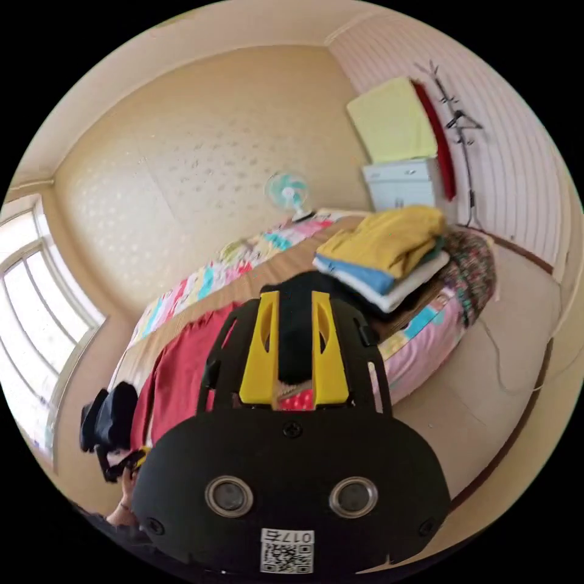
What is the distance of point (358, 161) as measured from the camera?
168.1 centimetres

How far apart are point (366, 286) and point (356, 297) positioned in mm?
49

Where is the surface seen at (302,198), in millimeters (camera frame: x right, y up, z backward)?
(81, 919, -1433)

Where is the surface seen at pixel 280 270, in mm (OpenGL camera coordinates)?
(-67, 139, -889)

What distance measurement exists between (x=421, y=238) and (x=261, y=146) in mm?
1890

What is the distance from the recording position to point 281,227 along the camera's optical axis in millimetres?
1629

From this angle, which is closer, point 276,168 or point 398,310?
point 398,310

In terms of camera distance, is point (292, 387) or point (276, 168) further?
point (276, 168)

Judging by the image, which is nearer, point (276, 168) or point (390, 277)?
point (390, 277)

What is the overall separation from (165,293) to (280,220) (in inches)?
62.94

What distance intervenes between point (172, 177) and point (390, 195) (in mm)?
2424

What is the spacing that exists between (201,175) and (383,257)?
1.880 m

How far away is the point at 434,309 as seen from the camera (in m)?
0.356

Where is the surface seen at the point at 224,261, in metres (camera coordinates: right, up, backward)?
(-0.642, 0.333, -1.499)

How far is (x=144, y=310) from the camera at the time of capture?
1686 mm

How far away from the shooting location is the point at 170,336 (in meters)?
0.852

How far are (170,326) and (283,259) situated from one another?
863 mm

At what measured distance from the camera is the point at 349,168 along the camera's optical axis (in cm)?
170.2

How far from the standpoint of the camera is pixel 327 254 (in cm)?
51.6

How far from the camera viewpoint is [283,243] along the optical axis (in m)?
1.235

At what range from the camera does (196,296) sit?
1.151 meters
